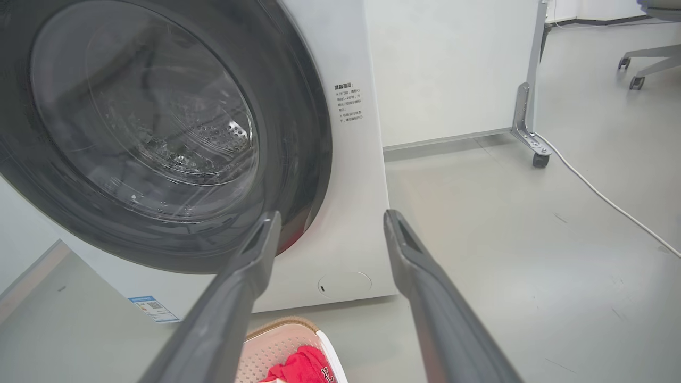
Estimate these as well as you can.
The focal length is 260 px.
the basket at [276, 346] observed depth: 46 centimetres.
the point at [187, 226] distance from lens: 46 centimetres.
est. distance the point at [187, 226] to the point at [94, 313]: 68 centimetres.
the point at [583, 346] vs the point at [523, 28] nearer camera: The point at [583, 346].
